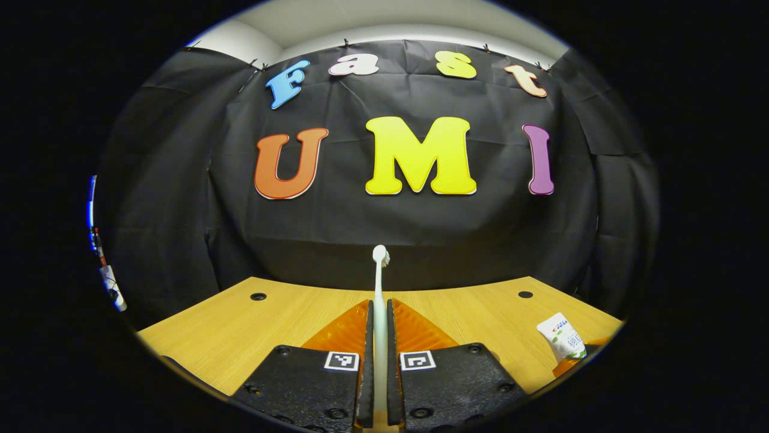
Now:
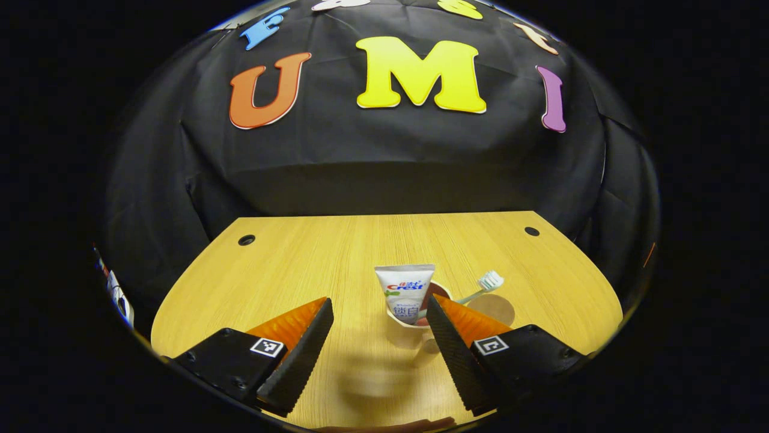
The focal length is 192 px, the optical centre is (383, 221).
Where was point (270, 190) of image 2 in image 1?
[285, 258]
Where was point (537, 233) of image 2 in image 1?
[530, 295]
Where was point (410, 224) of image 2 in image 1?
[408, 298]
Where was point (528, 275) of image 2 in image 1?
[517, 334]
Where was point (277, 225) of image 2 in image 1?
[288, 289]
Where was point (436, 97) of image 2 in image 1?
[432, 183]
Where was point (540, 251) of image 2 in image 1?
[532, 309]
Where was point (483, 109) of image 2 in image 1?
[473, 190]
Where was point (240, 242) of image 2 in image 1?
[252, 297]
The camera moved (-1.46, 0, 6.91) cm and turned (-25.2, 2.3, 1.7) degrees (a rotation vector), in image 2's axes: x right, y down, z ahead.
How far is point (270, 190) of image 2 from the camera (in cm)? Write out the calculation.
Match in image 1: (285, 258)
Lens distortion: too large to triangulate
Depth by eye ≈ 48.5 cm
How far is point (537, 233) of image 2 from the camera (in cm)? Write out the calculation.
Match in image 1: (530, 295)
Lens distortion: too large to triangulate
Depth by eye ≈ 42.0 cm
